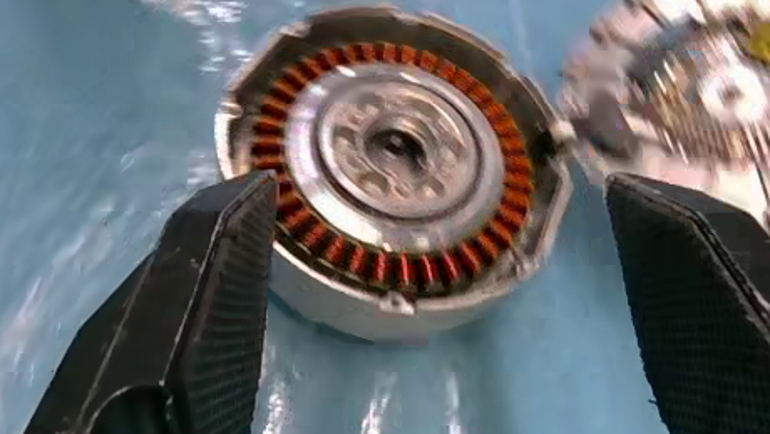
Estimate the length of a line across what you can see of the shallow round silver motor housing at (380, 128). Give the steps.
Real span ≈ 9.2 cm
Endpoints: (330, 11), (464, 321)
Span in the image = √((464 − 330)² + (321 − 11)²) = 338 px
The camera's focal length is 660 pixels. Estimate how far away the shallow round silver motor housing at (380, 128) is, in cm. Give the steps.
Depth = focal length × real span / span in the image = 660 × 9.2 / 338 = 18.0 cm
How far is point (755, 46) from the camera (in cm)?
18.4
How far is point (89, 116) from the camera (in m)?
0.192
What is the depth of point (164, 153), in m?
0.191
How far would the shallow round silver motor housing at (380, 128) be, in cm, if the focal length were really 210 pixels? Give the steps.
Depth = focal length × real span / span in the image = 210 × 9.2 / 338 = 5.7 cm
